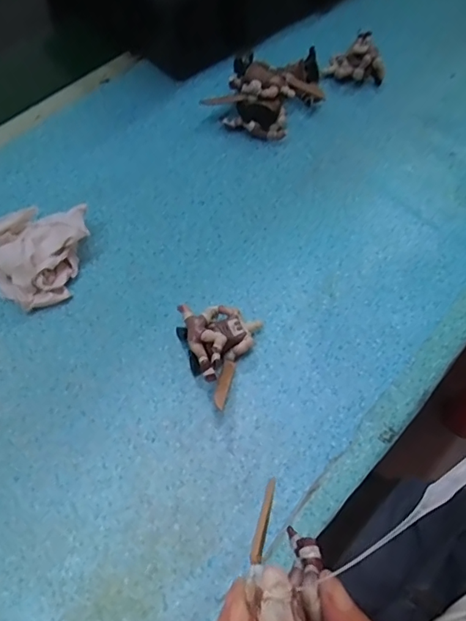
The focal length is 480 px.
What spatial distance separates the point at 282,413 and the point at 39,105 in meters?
0.379

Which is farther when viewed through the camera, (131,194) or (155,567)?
(131,194)

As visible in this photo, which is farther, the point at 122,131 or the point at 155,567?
the point at 122,131

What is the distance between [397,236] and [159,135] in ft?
0.780

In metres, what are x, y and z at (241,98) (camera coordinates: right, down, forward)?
(0.008, -0.199, 0.453)

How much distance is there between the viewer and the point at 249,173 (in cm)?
44.3

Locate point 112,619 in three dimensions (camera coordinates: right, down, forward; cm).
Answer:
(-6.9, 17.7, 27.8)

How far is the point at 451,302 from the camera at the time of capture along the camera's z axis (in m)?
0.381

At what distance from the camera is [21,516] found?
0.985 feet

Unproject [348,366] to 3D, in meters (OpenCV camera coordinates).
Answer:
(0.085, 0.041, 0.356)

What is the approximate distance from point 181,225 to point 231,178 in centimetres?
6.8

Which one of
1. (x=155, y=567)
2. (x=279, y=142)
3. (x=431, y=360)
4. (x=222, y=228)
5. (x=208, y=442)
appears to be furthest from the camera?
(x=279, y=142)

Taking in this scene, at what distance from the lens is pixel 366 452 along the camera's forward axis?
1.073ft

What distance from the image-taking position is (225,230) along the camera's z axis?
0.411 metres

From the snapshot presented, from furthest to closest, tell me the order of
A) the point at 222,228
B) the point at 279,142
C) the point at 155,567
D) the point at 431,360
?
the point at 279,142 > the point at 222,228 > the point at 431,360 > the point at 155,567

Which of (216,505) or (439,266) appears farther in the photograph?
(439,266)

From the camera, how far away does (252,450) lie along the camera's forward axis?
32.6cm

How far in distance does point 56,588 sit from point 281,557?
0.134 metres

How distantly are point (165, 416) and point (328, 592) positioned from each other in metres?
0.183

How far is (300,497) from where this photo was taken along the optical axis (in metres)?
0.311

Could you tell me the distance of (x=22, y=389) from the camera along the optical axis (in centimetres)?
33.7

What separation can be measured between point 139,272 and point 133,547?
199mm

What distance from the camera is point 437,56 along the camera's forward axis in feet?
2.619
